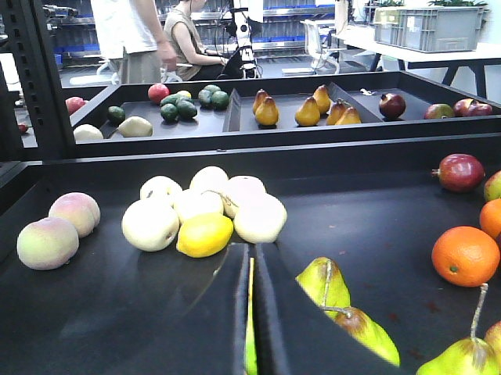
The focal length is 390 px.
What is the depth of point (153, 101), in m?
1.524
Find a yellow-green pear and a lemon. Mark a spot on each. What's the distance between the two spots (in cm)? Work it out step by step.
Yellow-green pear: pixel (322, 281), depth ≈ 42.7 cm
Lemon: pixel (204, 234), depth ≈ 57.8 cm
Difference across the image ≈ 15.0 cm
Depth difference = 57.8 − 42.7 = 15.1 cm
Straight-line distance = √(difference across the image² + depth difference²) = √(15.0² + 15.1²) = 21.3 cm
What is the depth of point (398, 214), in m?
0.701
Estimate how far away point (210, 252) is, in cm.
59.2
